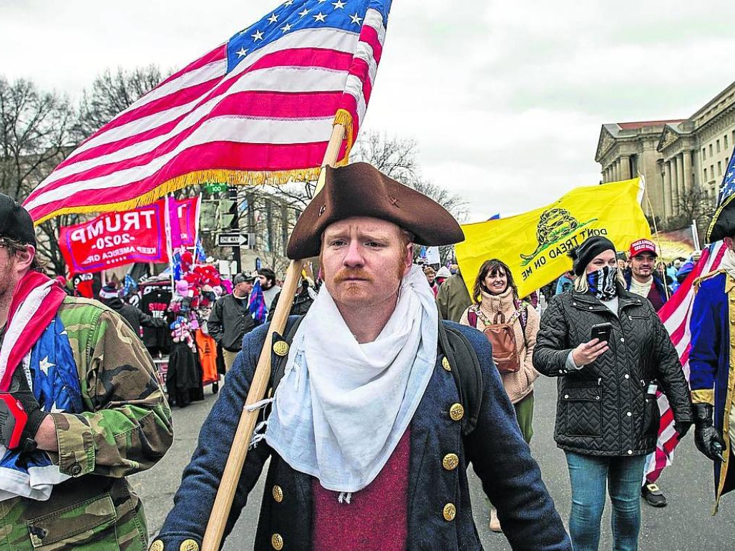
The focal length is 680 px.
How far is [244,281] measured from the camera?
10.1 metres

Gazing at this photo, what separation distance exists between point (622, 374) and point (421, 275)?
2.24 metres

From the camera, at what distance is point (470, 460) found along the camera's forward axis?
2.09 m

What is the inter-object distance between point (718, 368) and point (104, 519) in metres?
3.55

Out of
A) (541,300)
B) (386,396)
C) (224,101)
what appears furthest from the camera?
(541,300)

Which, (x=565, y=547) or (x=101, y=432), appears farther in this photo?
(x=101, y=432)

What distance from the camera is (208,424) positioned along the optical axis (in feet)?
6.58

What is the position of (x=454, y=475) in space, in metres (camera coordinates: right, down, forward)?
(0.24, 0.55, 1.88)

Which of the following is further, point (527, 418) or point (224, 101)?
point (527, 418)

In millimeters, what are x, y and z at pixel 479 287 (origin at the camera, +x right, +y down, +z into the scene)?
(934, 98, 5704)

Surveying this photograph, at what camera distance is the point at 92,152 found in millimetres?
4030

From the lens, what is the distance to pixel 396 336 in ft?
6.27

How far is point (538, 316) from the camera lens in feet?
18.1

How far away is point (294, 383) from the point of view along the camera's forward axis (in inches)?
76.4

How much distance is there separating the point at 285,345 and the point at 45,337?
989mm

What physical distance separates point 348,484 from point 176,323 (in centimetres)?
945

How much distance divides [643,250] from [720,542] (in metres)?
3.06

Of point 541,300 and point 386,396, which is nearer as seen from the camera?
point 386,396

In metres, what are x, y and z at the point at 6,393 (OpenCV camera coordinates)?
(-1.15, 0.38, 2.17)

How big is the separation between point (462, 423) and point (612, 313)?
7.75 feet

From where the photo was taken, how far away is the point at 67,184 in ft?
13.0

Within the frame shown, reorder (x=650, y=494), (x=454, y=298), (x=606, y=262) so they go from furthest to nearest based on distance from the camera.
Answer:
(x=454, y=298) > (x=650, y=494) > (x=606, y=262)

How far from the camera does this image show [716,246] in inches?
201
